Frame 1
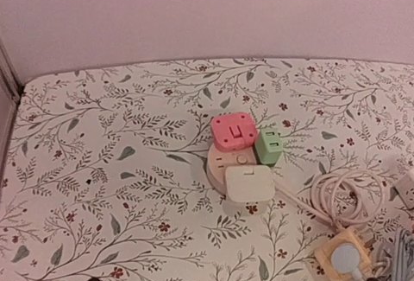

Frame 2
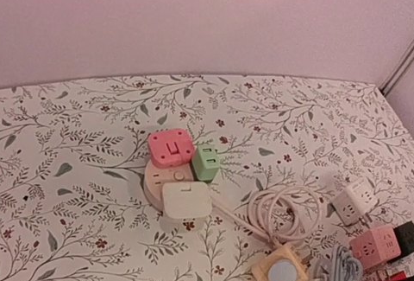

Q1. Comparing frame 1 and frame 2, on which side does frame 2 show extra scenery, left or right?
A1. Right.

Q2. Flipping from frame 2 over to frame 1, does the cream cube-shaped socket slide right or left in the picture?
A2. Right.

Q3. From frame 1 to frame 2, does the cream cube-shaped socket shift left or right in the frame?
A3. Left.

